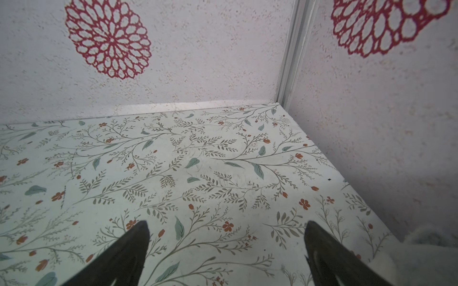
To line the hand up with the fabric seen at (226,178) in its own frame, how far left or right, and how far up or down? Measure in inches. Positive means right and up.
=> [-0.1, -4.0]
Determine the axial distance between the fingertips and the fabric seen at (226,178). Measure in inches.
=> 6.8
